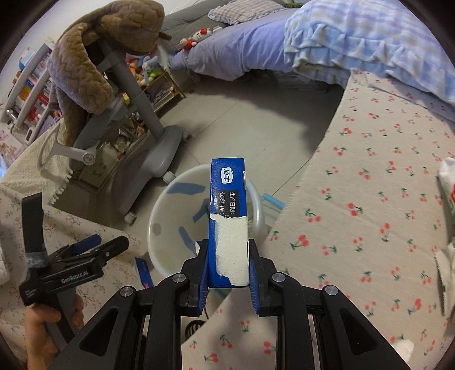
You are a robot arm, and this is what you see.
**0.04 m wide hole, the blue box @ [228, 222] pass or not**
yes

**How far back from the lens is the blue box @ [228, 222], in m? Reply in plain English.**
I'd estimate 0.110 m.

